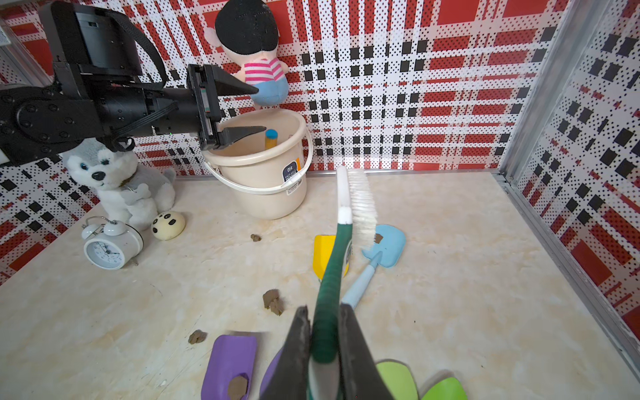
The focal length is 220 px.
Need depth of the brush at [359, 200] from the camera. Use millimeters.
166
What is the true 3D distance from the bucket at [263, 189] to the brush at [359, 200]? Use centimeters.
30
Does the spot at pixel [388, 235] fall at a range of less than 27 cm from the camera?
no
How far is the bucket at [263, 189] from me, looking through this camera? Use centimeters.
43
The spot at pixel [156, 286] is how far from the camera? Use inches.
17
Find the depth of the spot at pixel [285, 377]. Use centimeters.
6
